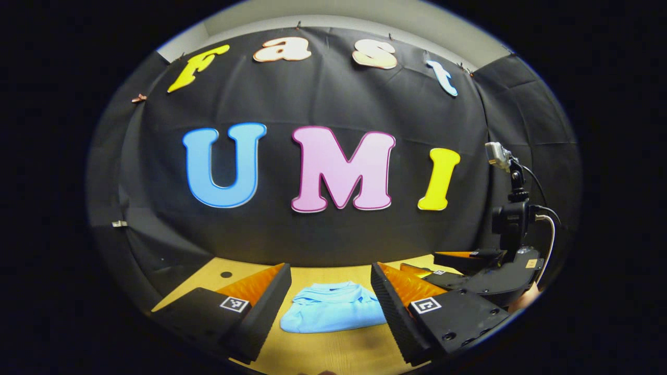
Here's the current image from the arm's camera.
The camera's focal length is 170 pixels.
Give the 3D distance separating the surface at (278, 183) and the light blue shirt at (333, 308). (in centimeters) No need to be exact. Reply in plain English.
Measured point to point, the surface at (278, 183) and the light blue shirt at (333, 308) are 48 cm apart.
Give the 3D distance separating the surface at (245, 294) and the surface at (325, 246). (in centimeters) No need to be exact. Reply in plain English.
Measured point to point, the surface at (245, 294) and the surface at (325, 246) are 53 cm apart.
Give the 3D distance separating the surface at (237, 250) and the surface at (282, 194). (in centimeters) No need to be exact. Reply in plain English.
Measured point to point, the surface at (237, 250) and the surface at (282, 194) are 35 cm apart.
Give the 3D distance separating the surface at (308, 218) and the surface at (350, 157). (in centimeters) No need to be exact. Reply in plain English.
Measured point to point, the surface at (308, 218) and the surface at (350, 157) are 26 cm apart.
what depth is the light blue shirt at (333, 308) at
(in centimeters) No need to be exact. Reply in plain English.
From where the picture was taken, the light blue shirt at (333, 308) is about 39 cm away.
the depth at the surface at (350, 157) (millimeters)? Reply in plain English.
Seen from the camera, the surface at (350, 157) lies at a depth of 504 mm.
